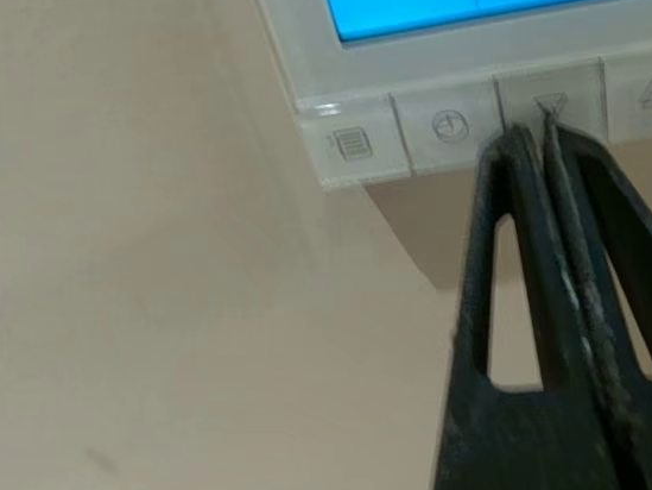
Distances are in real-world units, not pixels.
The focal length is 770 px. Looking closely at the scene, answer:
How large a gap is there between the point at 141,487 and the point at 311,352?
8.7 centimetres

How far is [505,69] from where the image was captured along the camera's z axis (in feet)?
0.37

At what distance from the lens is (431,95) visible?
0.12 m

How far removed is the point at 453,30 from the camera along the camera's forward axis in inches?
4.33

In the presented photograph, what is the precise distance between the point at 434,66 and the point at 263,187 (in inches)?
3.05

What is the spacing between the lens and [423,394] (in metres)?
0.22

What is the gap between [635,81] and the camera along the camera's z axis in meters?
0.11

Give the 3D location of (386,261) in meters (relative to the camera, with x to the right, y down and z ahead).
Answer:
(0.016, 0.004, 0.190)

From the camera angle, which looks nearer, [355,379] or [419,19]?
[419,19]

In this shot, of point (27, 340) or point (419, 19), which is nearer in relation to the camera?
point (419, 19)

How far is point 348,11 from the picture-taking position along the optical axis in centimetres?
11.0

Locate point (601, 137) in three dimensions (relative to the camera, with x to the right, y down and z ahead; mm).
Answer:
(44, -17, 118)

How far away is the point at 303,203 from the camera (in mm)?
184

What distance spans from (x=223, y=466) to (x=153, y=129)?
12.2 cm

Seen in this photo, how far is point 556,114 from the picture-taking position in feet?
0.38

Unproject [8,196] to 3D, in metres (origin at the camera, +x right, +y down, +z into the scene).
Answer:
(-0.075, -0.012, 0.195)

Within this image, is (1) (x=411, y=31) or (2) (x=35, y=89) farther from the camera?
(2) (x=35, y=89)

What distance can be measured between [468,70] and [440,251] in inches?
2.95

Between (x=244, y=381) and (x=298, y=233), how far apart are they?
57 millimetres

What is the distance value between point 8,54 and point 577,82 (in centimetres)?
12.1

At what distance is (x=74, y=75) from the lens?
0.17 m
